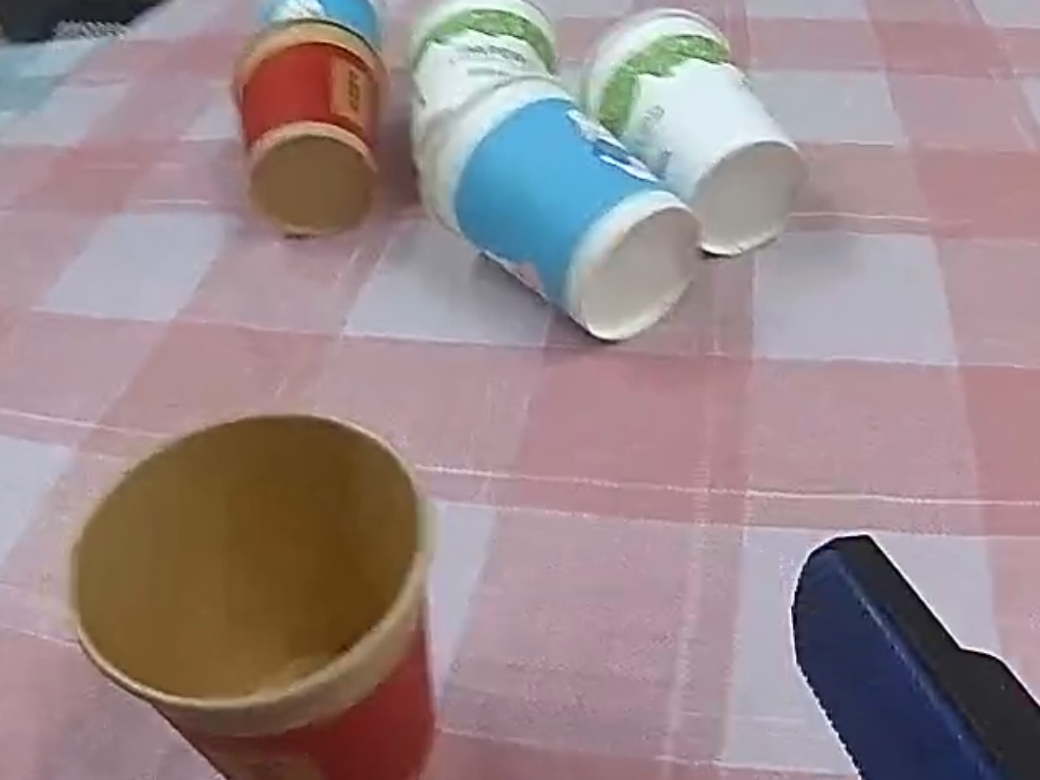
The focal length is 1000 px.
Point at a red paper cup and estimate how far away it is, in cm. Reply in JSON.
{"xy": [306, 83], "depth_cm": 42.0}
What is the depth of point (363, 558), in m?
0.215
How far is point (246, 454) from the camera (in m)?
0.211
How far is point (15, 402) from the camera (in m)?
0.368
